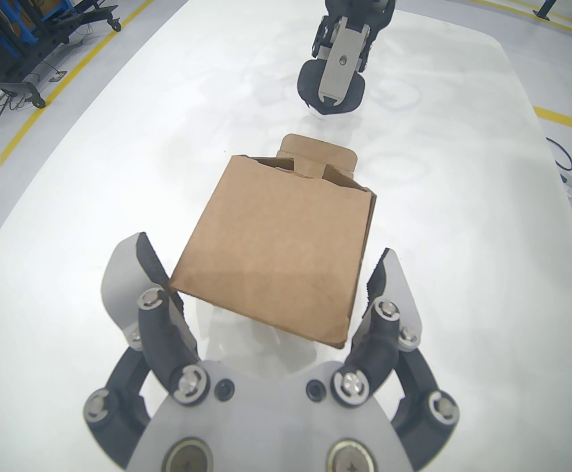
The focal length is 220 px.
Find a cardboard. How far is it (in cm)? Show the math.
Pixel: (275, 250)
Opposite edges: (208, 201), (362, 256)
Apparent size = sqrt((362 - 208)**2 + (256 - 201)**2) = 164 px
Real size ~ 8.0 cm
Distance from the camera = focal length * real size / apparent size = 220 * 8.0 / 164 = 10.7 cm
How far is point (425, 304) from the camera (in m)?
0.166
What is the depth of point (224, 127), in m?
0.242
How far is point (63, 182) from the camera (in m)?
0.218
